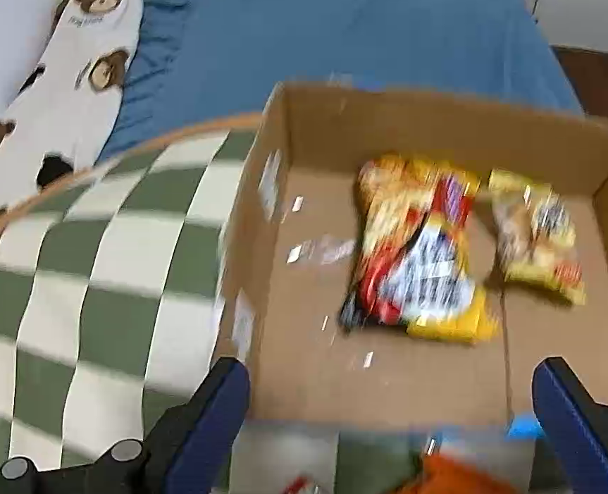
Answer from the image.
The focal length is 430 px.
depth at the spot at x=75, y=354:
33.0 centimetres
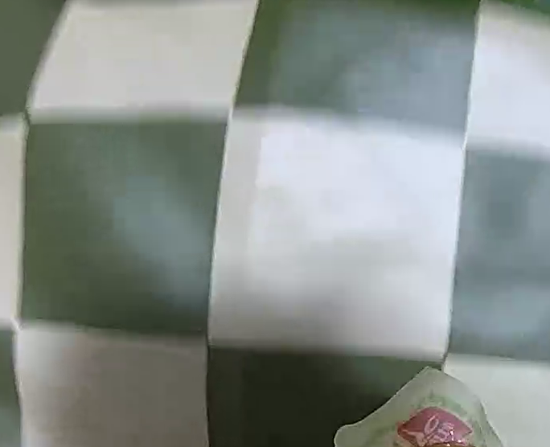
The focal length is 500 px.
depth at the spot at x=424, y=98:
15.9 centimetres
